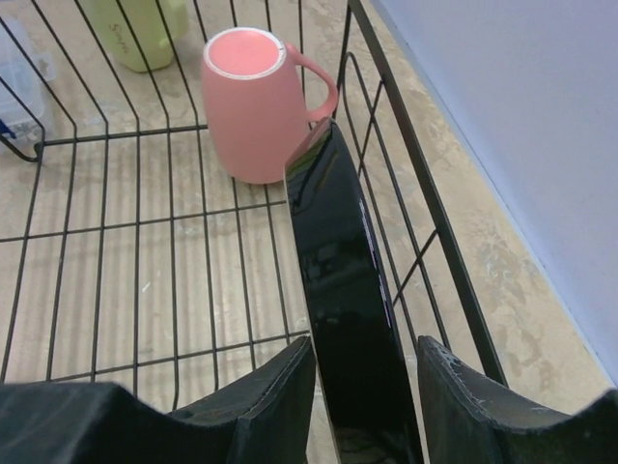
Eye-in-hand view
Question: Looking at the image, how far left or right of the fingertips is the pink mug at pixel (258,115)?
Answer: The left/right gap between the gripper fingers and the pink mug at pixel (258,115) measures 7.9 cm to the left.

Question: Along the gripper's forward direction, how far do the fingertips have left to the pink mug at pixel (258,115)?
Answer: The forward distance from the fingertips along the gripper's pointing direction to the pink mug at pixel (258,115) is 20.5 cm.

